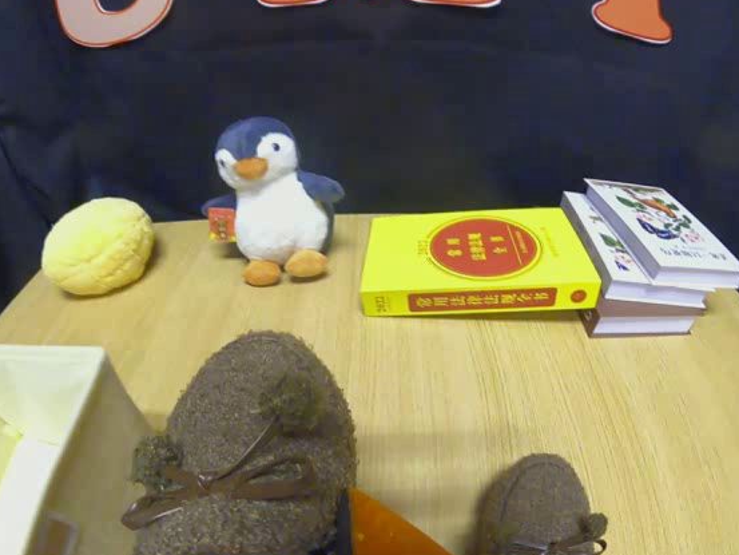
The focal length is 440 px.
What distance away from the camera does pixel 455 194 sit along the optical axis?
2.420 feet

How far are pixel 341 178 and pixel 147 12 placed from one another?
49.6 centimetres

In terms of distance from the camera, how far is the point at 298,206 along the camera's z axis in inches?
20.46

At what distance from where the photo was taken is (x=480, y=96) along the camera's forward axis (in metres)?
0.620

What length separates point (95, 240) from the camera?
0.487m

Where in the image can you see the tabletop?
(662,431)

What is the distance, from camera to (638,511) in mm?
261

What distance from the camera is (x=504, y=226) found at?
535 mm

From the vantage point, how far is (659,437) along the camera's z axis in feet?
1.052

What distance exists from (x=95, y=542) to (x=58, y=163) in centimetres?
91.0

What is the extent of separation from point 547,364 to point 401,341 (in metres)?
0.154

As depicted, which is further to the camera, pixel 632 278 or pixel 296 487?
pixel 632 278

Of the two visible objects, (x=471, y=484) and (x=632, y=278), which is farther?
(x=632, y=278)

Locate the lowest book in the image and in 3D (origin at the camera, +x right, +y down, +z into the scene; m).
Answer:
(636, 320), at (0.310, 0.048, 0.436)

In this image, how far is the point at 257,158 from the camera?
474mm

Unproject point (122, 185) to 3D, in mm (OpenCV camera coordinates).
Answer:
(-512, -236, 802)

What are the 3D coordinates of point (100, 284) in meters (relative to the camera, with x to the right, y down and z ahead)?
(-0.358, 0.003, 0.510)

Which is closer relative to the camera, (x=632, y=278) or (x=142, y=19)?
(x=632, y=278)

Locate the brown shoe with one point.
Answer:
(249, 456)

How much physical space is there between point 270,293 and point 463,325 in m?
0.233
